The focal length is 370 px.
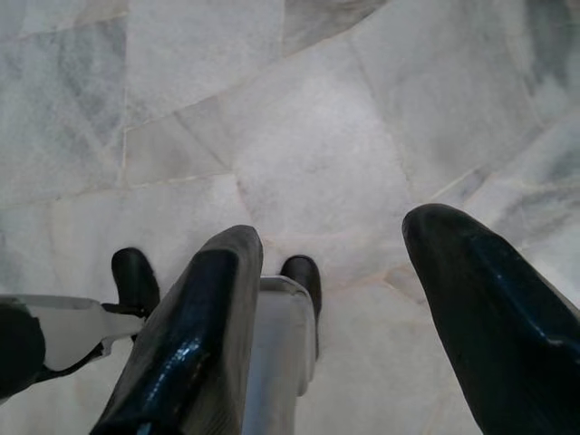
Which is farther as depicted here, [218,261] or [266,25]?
[266,25]

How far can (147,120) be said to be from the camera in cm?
66.7

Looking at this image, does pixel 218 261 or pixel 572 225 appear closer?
pixel 218 261

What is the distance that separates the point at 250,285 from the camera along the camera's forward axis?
0.08 m

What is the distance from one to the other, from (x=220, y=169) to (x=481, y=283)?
61.3 cm

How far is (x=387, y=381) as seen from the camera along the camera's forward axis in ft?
2.03

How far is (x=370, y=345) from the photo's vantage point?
62.3 cm

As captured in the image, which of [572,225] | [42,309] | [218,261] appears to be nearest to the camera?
[218,261]

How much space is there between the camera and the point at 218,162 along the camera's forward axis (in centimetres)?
65.1

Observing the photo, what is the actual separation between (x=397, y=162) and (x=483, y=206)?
0.16 meters

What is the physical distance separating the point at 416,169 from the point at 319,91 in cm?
21.2

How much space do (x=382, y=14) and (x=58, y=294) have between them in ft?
2.54

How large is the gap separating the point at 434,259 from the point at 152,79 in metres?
0.69

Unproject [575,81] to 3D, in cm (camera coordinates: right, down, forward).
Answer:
(46.8, -21.0, 59.6)

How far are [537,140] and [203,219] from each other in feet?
1.91

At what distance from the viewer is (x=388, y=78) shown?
2.033 feet

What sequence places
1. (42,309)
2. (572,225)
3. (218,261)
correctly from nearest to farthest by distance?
(218,261), (42,309), (572,225)

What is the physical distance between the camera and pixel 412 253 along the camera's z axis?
98 mm

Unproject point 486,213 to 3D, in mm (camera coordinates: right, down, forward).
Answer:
(328, 6, 606)

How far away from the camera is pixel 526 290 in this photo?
6.0cm

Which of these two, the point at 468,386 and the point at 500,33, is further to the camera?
the point at 500,33

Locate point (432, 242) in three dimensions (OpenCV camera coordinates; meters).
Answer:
(0.033, 0.007, 0.084)

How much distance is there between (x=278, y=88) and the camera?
0.64 metres
